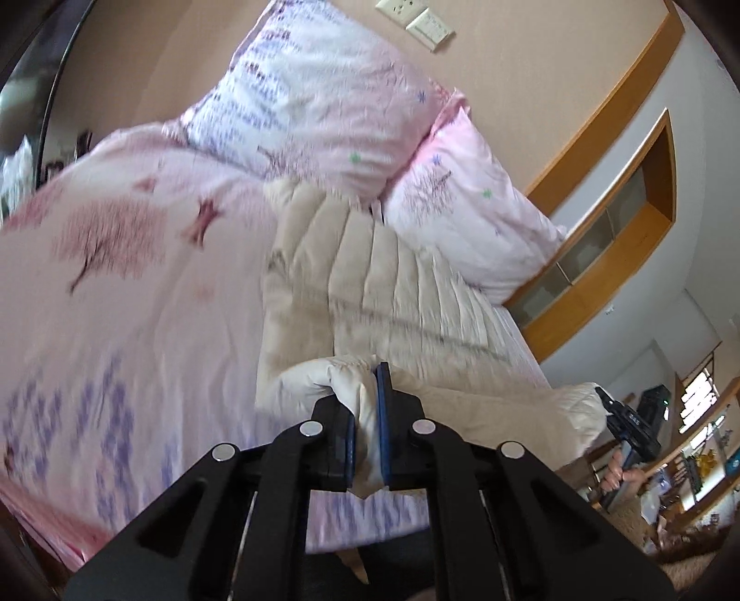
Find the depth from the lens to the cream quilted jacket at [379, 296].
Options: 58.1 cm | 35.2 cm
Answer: 35.2 cm
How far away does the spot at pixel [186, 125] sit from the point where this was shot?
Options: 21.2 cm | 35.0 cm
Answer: 35.0 cm
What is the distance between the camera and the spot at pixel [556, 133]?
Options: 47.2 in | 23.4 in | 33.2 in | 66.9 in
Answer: 23.4 in
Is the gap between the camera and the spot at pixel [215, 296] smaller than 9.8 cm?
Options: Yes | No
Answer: No
